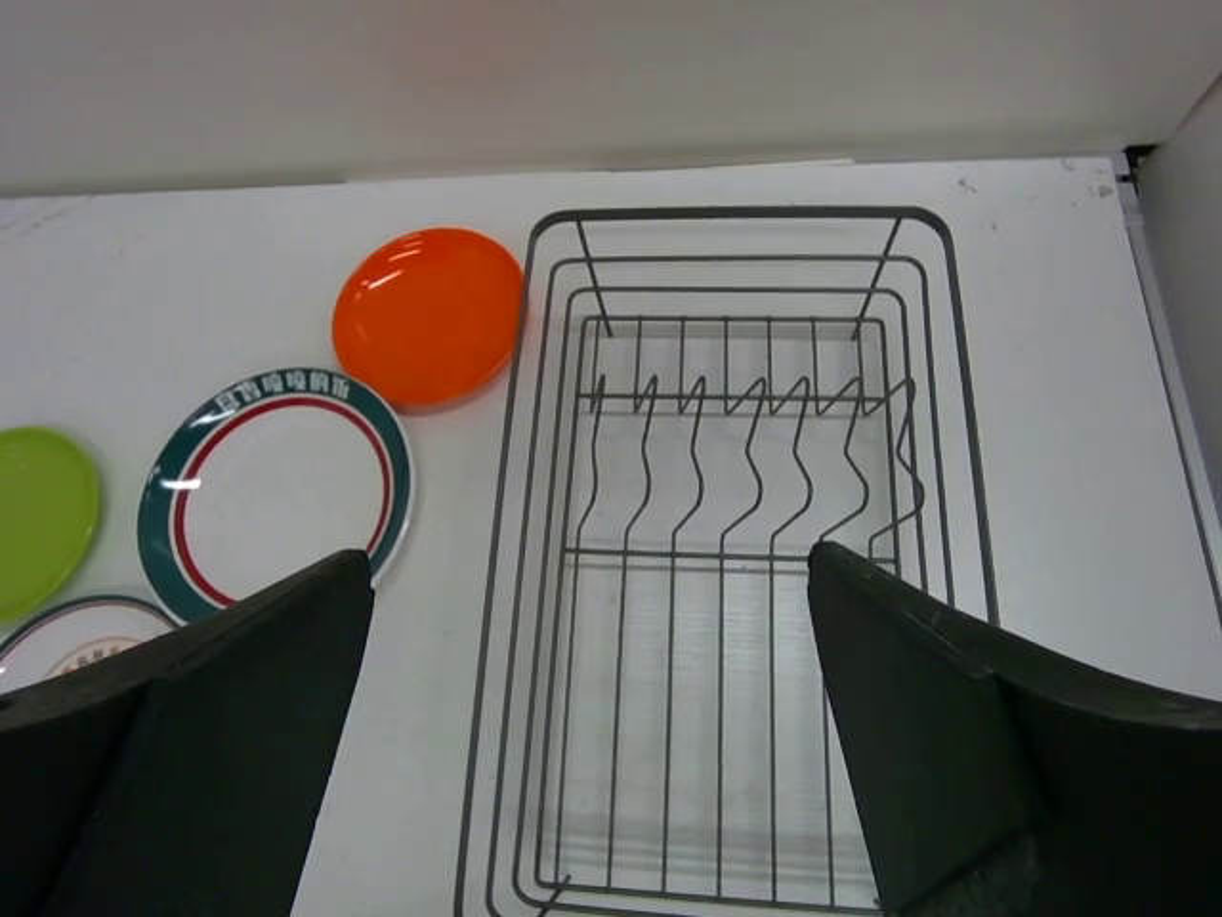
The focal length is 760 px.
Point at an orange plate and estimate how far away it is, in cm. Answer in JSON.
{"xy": [430, 306], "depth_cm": 57.5}
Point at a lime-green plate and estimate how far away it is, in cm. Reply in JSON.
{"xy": [48, 476], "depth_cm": 55.7}
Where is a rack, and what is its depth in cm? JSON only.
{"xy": [739, 386], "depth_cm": 53.2}
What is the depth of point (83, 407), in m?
0.581
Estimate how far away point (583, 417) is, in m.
0.536
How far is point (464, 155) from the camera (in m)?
0.614
